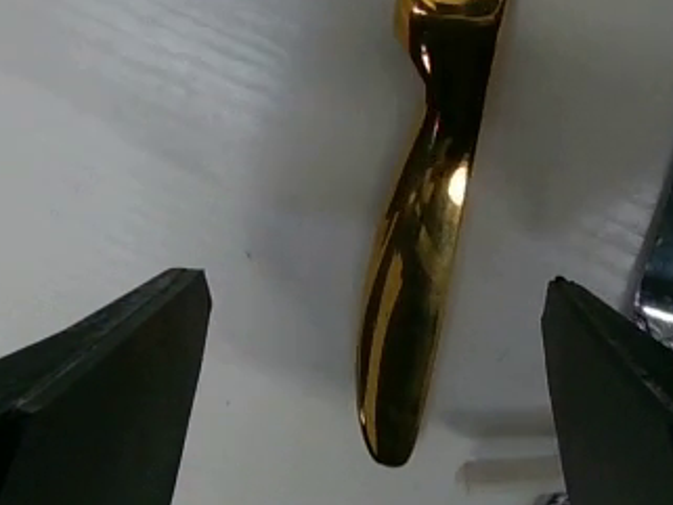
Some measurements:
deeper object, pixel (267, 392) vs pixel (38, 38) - Pixel (267, 392).
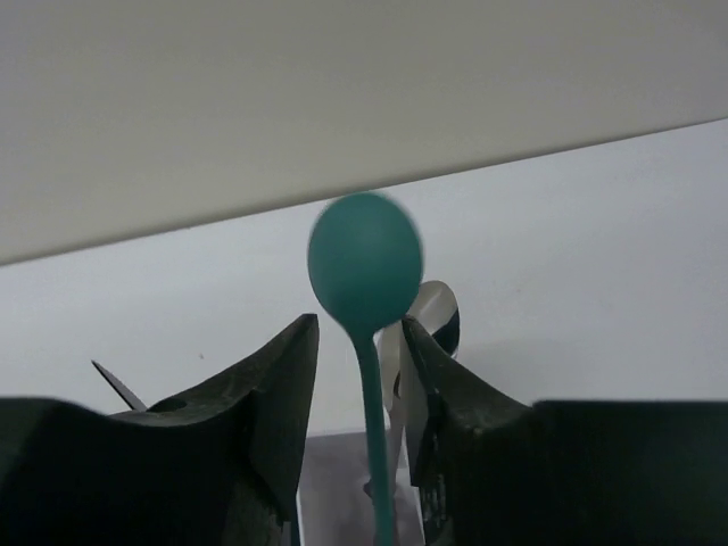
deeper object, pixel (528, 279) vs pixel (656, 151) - Pixel (656, 151).
